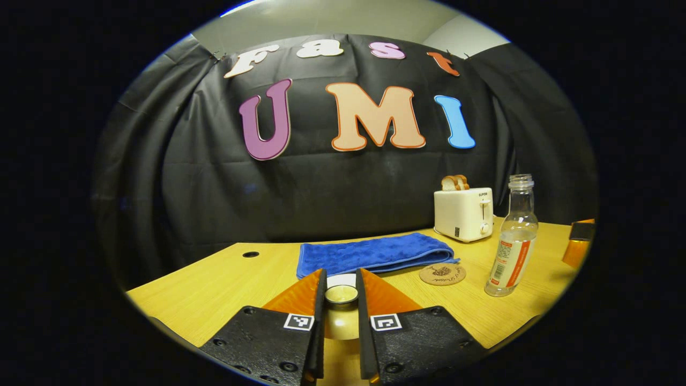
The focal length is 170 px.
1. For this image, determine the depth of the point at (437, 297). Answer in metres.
0.18 metres.
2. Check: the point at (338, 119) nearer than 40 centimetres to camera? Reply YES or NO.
NO.
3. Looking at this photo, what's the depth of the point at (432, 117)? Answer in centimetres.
57 centimetres.
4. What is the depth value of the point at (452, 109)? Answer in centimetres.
57 centimetres.
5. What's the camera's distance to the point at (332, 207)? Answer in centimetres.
58 centimetres.
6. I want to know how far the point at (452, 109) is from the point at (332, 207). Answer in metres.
0.73 metres.
